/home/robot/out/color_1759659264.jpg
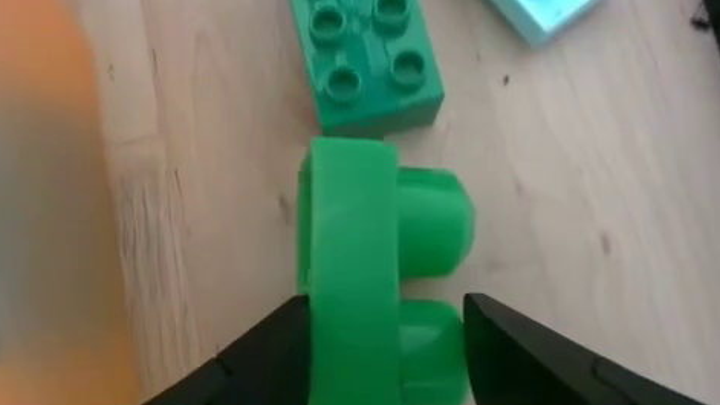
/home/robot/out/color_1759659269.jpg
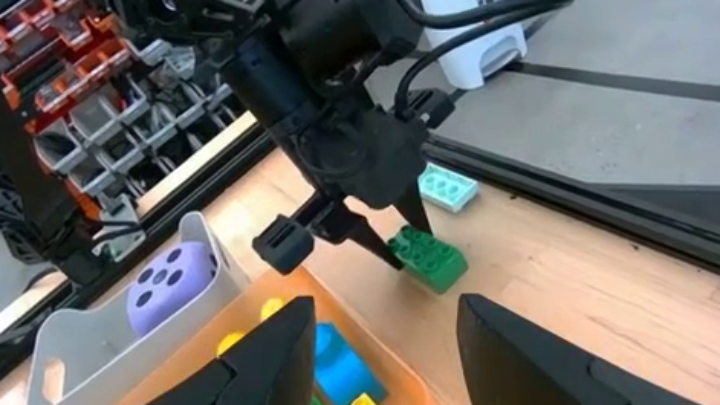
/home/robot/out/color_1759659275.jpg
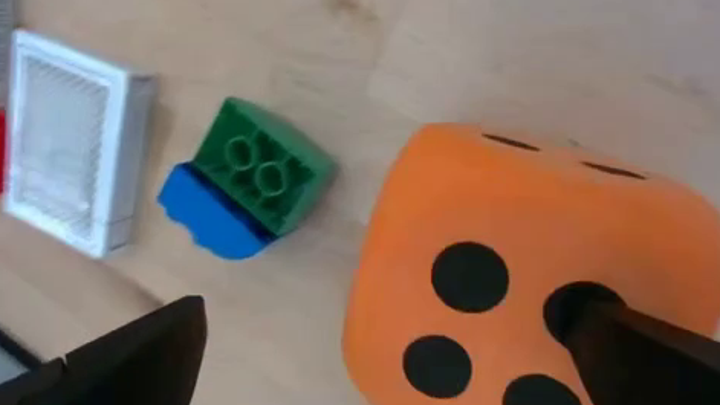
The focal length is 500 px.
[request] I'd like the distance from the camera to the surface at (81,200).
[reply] 0.222 m
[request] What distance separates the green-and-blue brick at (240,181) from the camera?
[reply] 0.192 m
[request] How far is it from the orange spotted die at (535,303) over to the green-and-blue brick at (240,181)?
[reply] 0.124 m
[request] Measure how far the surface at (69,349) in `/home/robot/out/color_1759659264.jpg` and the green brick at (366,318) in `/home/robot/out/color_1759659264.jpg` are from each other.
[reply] 0.058 m
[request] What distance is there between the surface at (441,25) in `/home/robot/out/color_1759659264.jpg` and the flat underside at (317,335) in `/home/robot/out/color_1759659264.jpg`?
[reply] 0.089 m
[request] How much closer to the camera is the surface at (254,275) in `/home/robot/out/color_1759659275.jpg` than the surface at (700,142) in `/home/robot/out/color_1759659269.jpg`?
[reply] 1.203 m
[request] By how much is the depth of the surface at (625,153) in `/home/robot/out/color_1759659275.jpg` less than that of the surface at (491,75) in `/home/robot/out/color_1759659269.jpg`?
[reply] 2.039 m
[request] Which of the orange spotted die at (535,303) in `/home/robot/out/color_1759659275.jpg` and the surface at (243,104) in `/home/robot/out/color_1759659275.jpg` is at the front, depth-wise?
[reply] the orange spotted die at (535,303) in `/home/robot/out/color_1759659275.jpg`
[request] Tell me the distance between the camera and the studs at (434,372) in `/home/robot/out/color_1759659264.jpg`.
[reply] 0.097 m
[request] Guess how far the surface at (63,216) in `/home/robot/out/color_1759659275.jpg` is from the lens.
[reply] 0.228 m
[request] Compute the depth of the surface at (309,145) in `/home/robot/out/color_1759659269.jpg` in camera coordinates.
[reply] 0.325 m
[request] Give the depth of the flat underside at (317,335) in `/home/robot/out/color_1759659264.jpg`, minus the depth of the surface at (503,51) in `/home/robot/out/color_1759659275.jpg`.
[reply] -0.079 m
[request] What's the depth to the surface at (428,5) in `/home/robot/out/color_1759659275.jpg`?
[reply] 0.175 m
